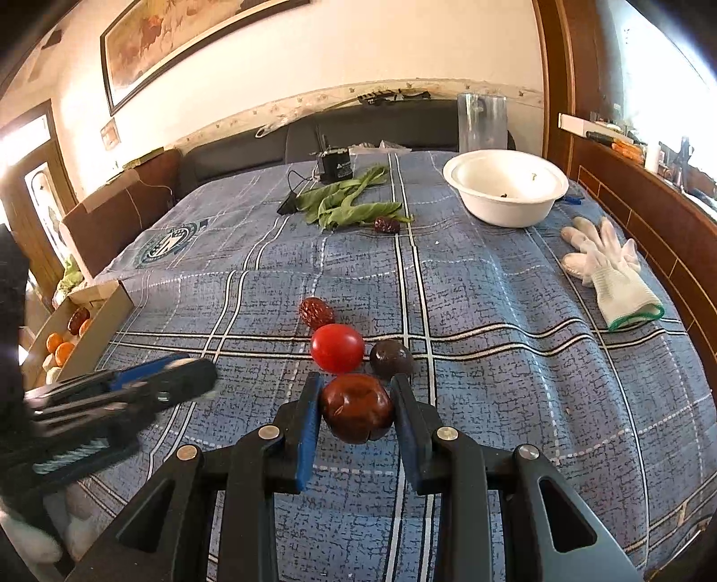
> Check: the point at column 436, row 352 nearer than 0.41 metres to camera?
yep
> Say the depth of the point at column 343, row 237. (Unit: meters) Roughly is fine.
about 0.28 metres
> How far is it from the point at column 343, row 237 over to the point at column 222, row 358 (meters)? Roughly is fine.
about 0.17 metres
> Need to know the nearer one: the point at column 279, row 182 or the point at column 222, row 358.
the point at column 222, row 358
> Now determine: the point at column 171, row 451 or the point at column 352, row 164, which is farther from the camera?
the point at column 352, row 164
